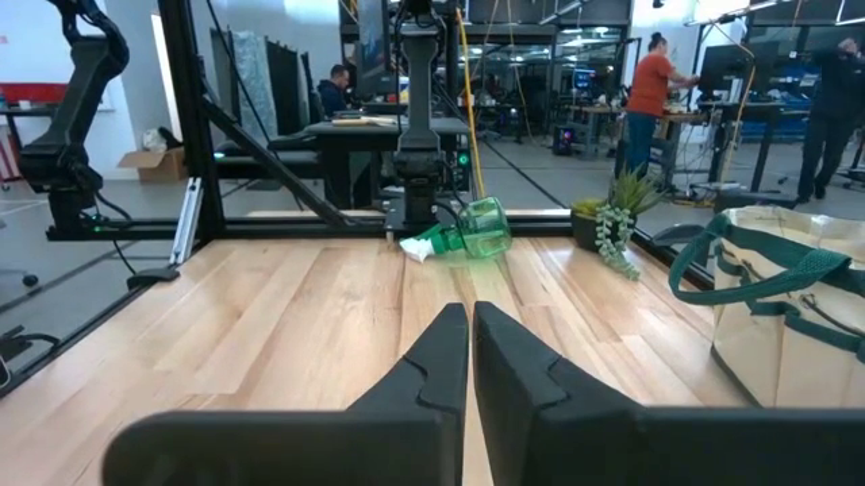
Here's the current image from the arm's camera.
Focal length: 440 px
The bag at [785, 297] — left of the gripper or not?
No.
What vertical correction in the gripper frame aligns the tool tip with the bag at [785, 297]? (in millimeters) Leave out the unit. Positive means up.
-80
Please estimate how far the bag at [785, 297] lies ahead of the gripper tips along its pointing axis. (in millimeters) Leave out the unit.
167
